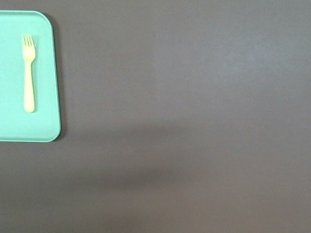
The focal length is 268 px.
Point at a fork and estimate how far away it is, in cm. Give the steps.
Position in the image: (29, 75)
Opposite edges: (28, 34), (30, 112)
Size in pixels = √((30 − 28)² + (112 − 34)²) = 78 px
Physical size ≈ 15.9 cm
Distance = focal length × physical size / size in pixels = 268 × 15.9 / 78 = 54.6 cm
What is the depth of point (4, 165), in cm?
61.3
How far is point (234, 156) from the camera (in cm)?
58.8
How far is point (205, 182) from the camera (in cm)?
60.5
